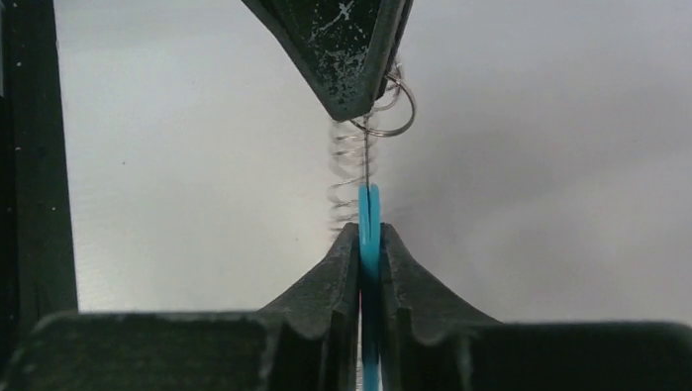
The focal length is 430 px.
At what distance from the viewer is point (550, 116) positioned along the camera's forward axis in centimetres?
33.6

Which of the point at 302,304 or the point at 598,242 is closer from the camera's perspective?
the point at 302,304

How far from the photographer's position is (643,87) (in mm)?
363

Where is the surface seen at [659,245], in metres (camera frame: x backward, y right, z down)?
(-0.302, 0.234, 0.038)

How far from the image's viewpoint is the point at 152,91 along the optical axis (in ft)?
0.97

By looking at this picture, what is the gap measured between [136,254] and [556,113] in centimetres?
32.3

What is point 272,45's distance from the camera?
0.32m

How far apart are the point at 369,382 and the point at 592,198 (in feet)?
0.90

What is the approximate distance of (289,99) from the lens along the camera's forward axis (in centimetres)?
30.7

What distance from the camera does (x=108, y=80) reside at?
29.4cm

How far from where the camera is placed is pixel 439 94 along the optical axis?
328 mm

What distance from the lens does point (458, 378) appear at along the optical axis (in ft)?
0.10

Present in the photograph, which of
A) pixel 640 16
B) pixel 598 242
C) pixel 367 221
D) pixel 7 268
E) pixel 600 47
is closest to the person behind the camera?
pixel 367 221

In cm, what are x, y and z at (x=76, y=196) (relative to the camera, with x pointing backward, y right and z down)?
(-26.2, -16.0, 0.0)

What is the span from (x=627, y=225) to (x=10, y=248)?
404mm

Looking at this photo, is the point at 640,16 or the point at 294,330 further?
the point at 640,16

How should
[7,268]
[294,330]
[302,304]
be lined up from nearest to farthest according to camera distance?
[294,330], [302,304], [7,268]

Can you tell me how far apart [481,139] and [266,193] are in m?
0.16

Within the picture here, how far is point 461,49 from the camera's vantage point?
350mm

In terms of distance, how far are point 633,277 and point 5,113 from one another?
43.6 cm

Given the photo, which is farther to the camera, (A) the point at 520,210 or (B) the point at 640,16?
(B) the point at 640,16

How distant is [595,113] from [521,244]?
0.15 m

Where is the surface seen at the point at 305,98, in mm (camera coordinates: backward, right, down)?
(-309, -29, -70)
